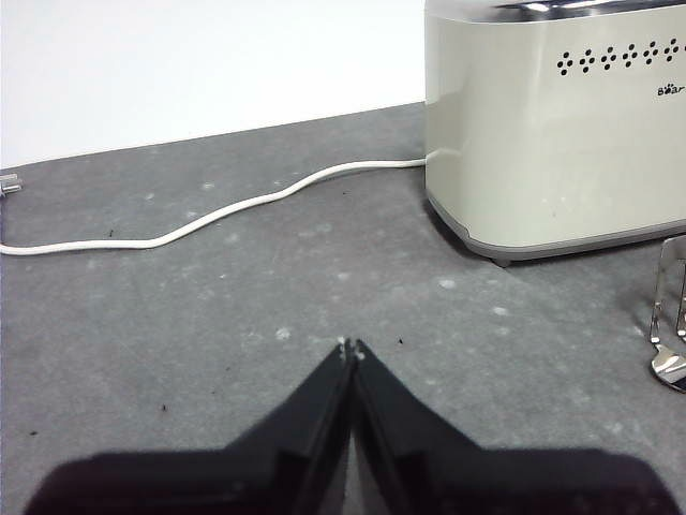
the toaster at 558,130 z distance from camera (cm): 30.0
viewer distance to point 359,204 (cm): 47.8
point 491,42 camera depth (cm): 28.5
